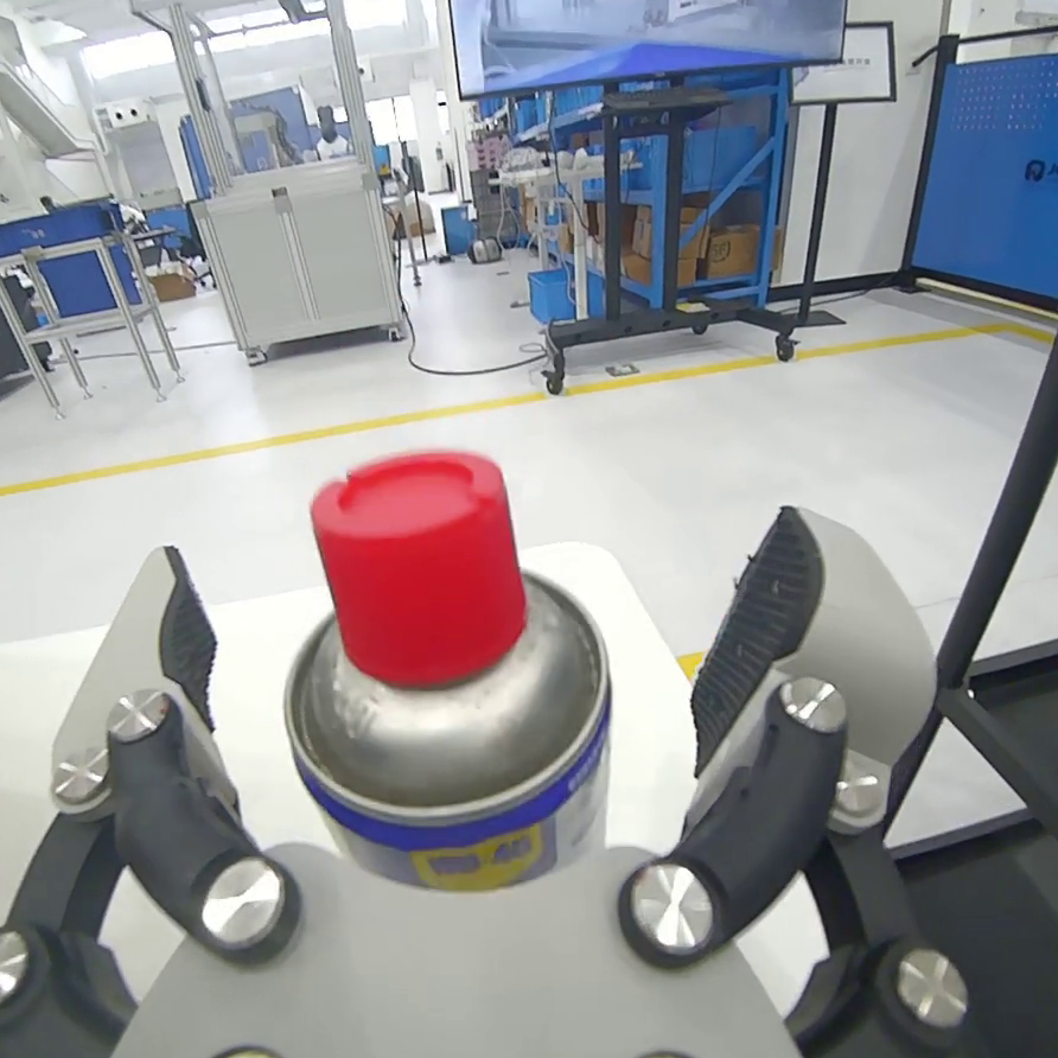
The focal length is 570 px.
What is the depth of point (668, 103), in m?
2.01
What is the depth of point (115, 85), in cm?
419.3
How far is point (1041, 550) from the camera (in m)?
1.21
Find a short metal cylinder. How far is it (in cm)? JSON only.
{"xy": [479, 784], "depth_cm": 9.2}
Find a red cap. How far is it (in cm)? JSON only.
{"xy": [415, 536], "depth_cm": 8.2}
